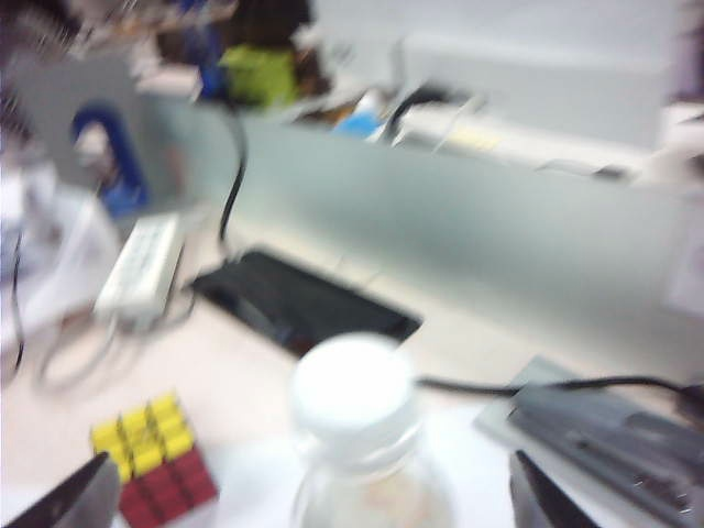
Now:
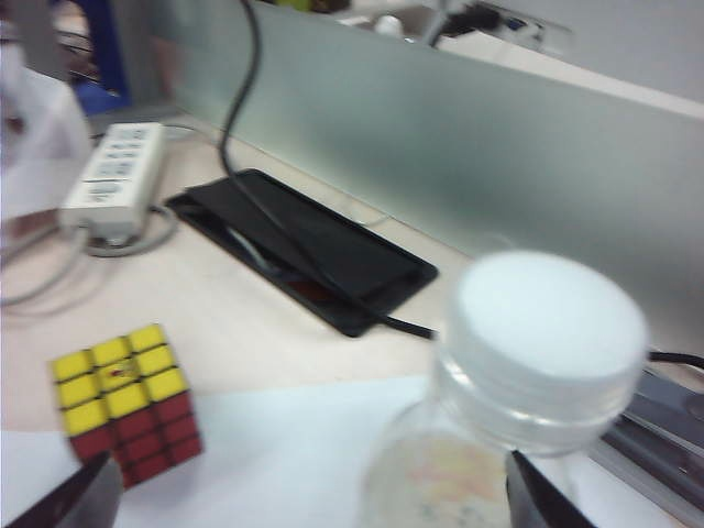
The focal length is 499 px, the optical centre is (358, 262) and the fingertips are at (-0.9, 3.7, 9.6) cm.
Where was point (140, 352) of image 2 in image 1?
[158, 419]
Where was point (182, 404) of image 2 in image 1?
[193, 459]
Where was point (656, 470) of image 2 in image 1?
[613, 482]
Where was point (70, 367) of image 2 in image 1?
[106, 436]
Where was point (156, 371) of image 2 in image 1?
[171, 433]
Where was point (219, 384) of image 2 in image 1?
[230, 439]
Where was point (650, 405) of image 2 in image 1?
[595, 427]
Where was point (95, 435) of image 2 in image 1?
[127, 490]
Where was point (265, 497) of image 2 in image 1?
out of view
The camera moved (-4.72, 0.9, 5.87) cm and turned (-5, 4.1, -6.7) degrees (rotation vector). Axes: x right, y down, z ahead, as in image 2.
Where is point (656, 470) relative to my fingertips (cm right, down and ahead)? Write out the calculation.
In image 1: (613, 482)
Lens distortion: small
Corrected for the turn = (613, 482) rotated by (5, -4.1, 6.7) degrees = (539, 450)
Disparity in x = 539 − 656 = -117 px
Pixels from centre = 539 − 358 = 181 px
Depth = (focal length × move right − pixels from centre × move ahead) ÷ disparity = (499 × (-4.72) − 181 × 5.87) ÷ (-117) = (-2355.28 − 1062.47) ÷ (-117) = -3417.75 ÷ (-117) = 29.2 cm
Right of the camera ≈ 17.3 cm
Down from the camera ≈ 12.1 cm
Offset = (right, down, depth) − fingertips = (17.3, 12.1, 29.2) − (-0.9, 3.7, 9.6) = (18.2, 8.4, 19.6) cm
Between the fingers? no
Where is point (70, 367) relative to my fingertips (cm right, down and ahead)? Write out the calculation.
In image 1: (106, 436)
Lens distortion: small
Corrected for the turn = (106, 436) rotated by (5, -4.1, 6.7) degrees = (50, 362)
Disparity in x = 50 − 70 = -20 px
Pixels from centre = 50 − 358 = -308 px
Depth = (focal length × move right − pixels from centre × move ahead) ÷ disparity = (499 × (-4.72) − (-308) × 5.87) ÷ (-20) = (-2355.28 − (-1807.96)) ÷ (-20) = -547.32 ÷ (-20) = 27.4 cm
Right of the camera ≈ -15.6 cm
Down from the camera ≈ 5.8 cm
Offset = (right, down, depth) − fingertips = (-15.6, 5.8, 27.4) − (-0.9, 3.7, 9.6) = (-14.7, 2.1, 17.8) cm
Between the fingers? no
